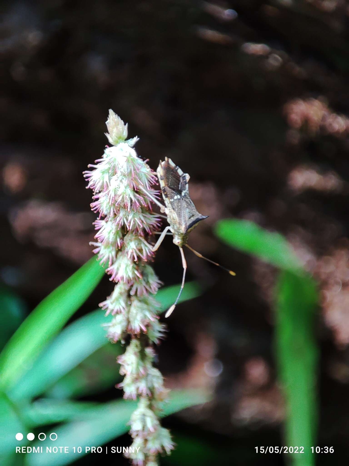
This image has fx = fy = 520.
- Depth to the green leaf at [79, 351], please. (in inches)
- 3.7 in
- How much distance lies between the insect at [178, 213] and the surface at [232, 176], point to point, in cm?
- 5.7 cm
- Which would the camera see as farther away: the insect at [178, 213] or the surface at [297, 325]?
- The surface at [297, 325]
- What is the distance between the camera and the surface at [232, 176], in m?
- 0.122 m
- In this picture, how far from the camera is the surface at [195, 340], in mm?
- 139 mm
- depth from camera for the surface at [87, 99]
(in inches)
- 4.6 in
